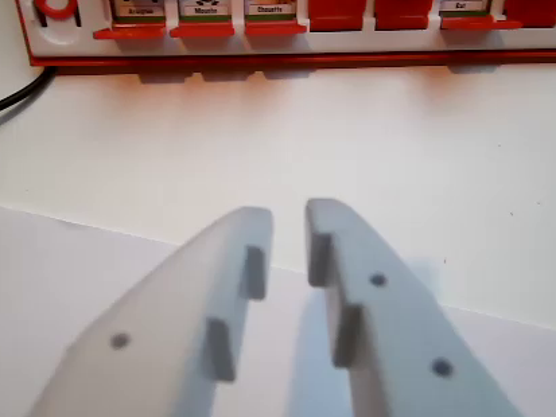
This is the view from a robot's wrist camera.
Camera distance of pixel [288, 109]? [cm]
Answer: 23.2
Which one is closer up, pixel [133, 326] or pixel [427, 260]?
Answer: pixel [133, 326]
i need the depth for pixel [424, 354]
[cm]
Answer: 6.5
depth of pixel [372, 307]
[cm]
Answer: 7.3
From the camera, how far is pixel [497, 156]? [cm]
Answer: 23.0
How far off is pixel [462, 81] from whoever took this picture? [cm]
Answer: 24.0
